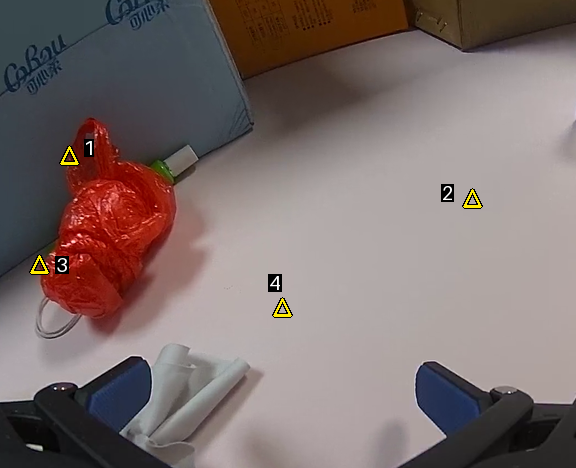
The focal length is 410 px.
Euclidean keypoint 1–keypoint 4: 19.1 cm
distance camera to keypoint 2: 22.9 cm
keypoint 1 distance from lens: 26.6 cm
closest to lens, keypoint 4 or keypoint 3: Keypoint 4
